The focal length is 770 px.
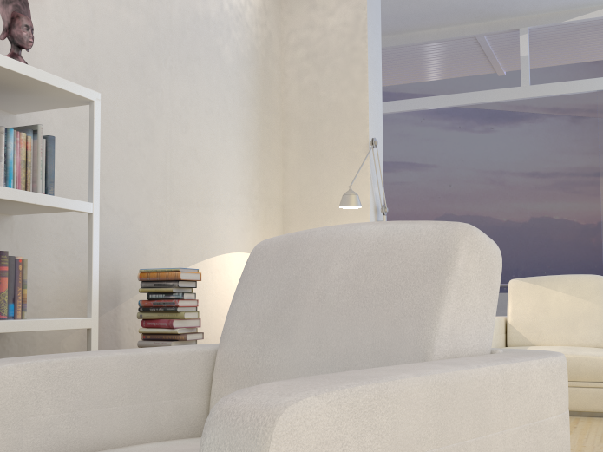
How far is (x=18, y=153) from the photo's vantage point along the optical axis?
2861 mm

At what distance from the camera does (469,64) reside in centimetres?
921

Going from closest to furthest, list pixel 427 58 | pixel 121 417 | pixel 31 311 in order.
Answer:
pixel 121 417
pixel 31 311
pixel 427 58

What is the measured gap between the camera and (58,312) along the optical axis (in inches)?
141

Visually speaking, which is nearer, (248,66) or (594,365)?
(594,365)

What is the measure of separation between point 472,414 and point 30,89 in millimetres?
2385

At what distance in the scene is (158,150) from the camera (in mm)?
4417

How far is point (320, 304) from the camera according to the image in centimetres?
164

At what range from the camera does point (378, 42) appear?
6.07 m

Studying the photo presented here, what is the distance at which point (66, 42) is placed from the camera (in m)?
3.74

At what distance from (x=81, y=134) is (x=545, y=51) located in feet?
21.1

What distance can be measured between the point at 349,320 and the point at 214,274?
3440 millimetres

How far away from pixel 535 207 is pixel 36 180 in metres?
11.7

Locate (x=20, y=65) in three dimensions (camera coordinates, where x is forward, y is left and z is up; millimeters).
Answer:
(2804, 1013, 578)

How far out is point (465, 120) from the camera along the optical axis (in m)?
13.2

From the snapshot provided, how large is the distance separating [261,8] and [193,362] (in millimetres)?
4436

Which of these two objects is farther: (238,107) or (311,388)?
(238,107)

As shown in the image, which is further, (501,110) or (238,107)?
(501,110)

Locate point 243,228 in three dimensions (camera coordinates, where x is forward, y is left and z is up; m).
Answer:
(5.34, 0.40, -0.02)

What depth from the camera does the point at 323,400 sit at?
0.96 m

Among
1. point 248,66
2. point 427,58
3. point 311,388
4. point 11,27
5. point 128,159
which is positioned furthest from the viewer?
point 427,58

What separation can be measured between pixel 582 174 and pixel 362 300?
13.3m

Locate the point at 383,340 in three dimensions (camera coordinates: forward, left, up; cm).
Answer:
(149, -16, -22)
